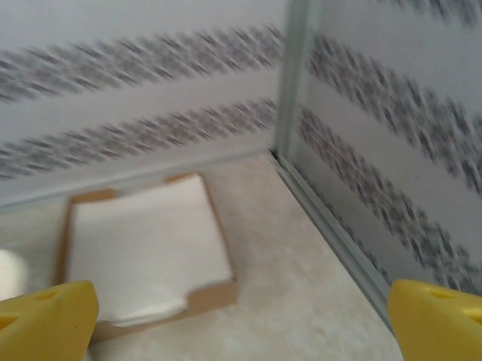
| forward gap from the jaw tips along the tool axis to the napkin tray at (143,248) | 0.25 metres |
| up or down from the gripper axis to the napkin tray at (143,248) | down |
